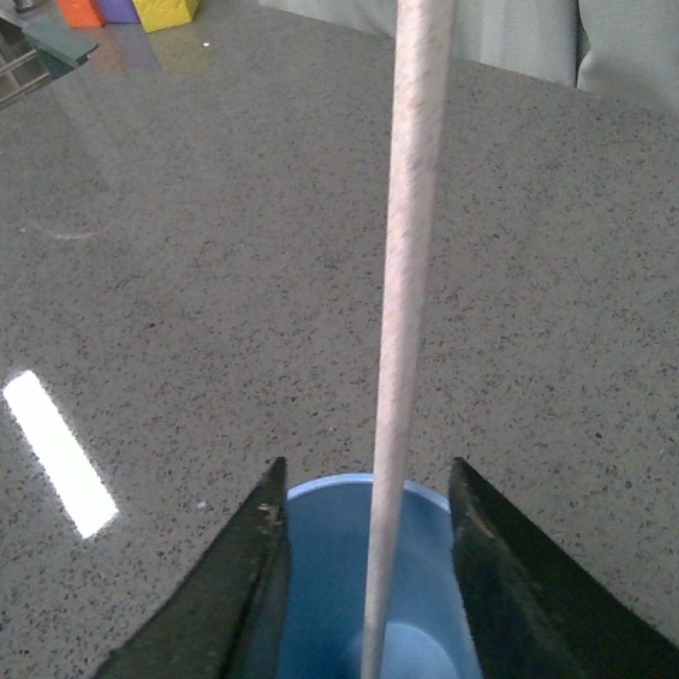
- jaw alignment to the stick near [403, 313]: right by 0.005 m and up by 0.035 m
